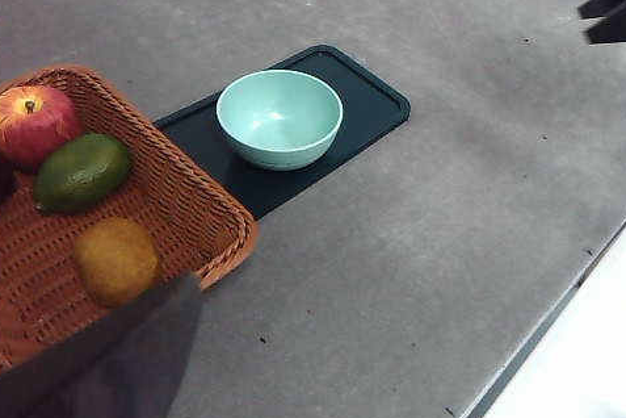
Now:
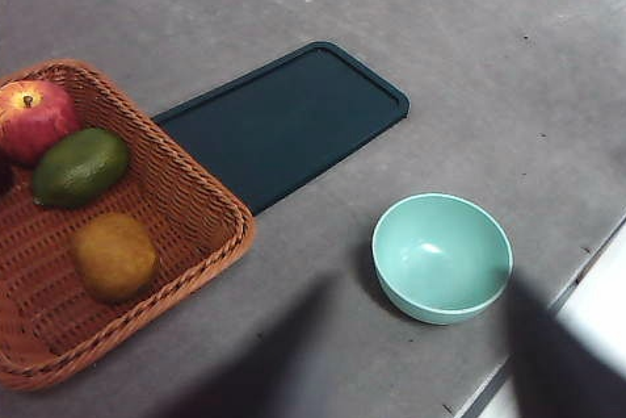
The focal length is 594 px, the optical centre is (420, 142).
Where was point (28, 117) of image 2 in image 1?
[30, 122]
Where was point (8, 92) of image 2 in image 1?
[10, 98]
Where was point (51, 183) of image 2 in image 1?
[53, 188]
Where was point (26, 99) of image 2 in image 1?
[28, 104]
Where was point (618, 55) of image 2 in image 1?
[619, 57]
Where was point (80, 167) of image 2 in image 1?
[82, 172]
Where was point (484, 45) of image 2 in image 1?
[485, 47]
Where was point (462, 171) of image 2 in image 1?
[463, 174]
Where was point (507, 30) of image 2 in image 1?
[507, 33]
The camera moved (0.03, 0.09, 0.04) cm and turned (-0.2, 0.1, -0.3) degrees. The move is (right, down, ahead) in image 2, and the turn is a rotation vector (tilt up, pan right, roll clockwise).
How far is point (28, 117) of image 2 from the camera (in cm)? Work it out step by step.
Match in image 1: (30, 122)
Lens distortion: small
With the camera's turn undone = (30, 122) rotated by (0.2, -0.1, 0.3) degrees = (29, 118)
Shift in x = 29 - 28 = 1 px, too small to triangulate
Depth by eye ≈ 50.0 cm
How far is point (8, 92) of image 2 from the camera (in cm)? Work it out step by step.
Match in image 1: (10, 98)
Lens distortion: small
With the camera's turn undone = (10, 98) rotated by (0.2, -0.1, 0.3) degrees = (9, 94)
Shift in y = 94 - 92 = 2 px, too small to triangulate
Depth by eye ≈ 50.9 cm
